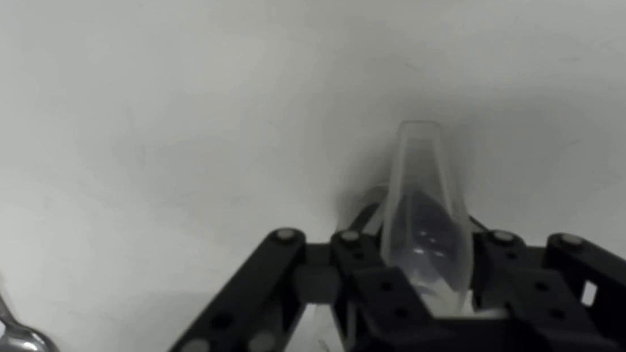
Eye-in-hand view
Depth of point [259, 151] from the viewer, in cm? Approx. 22.5 cm.
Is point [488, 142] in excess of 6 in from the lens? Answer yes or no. Yes.
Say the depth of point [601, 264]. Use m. Approx. 0.110 m.
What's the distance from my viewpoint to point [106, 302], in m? Approx. 0.277 m.
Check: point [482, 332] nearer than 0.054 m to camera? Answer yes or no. No.
